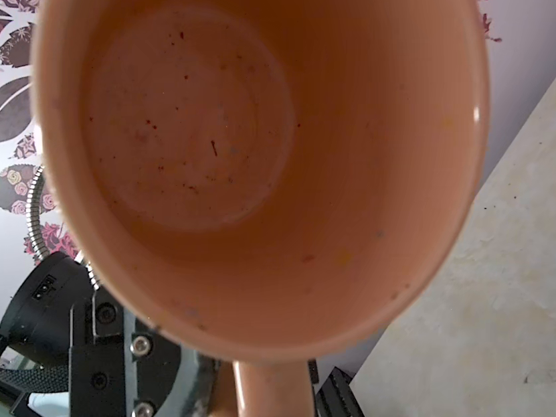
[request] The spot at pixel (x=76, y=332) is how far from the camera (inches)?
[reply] Maybe 6.9 inches.
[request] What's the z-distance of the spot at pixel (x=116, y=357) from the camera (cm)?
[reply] That's 17.5 centimeters.
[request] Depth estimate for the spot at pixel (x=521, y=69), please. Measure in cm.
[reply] 73.2 centimeters from the camera.
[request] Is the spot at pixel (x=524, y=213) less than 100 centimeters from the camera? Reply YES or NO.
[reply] YES
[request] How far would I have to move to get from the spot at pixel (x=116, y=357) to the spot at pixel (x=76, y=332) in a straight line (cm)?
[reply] ~1.9 centimeters
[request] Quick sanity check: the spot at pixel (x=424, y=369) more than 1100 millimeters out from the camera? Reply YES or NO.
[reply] NO
